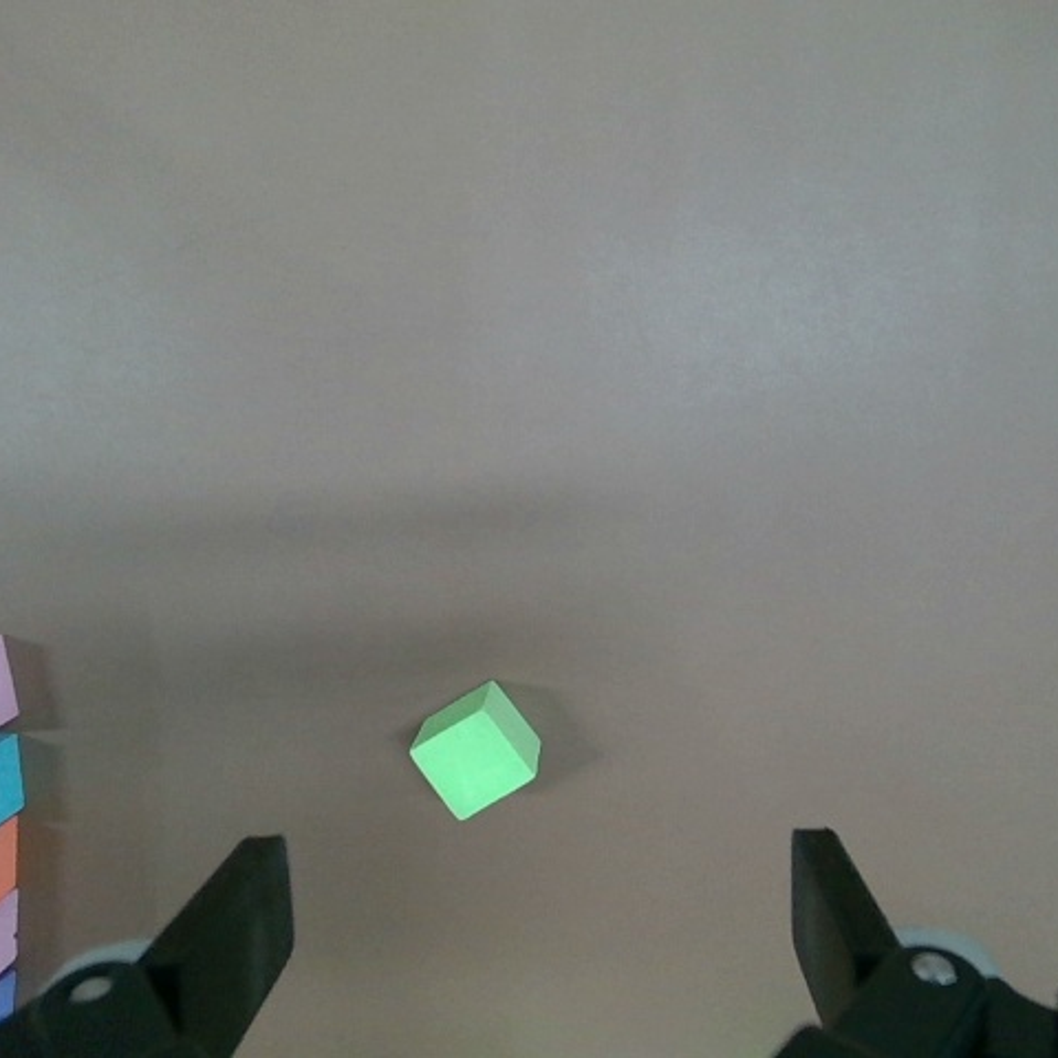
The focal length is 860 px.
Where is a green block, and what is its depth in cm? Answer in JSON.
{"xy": [474, 750], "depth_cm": 55.7}
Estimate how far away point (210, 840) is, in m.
0.64
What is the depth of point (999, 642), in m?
0.60
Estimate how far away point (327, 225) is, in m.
0.56
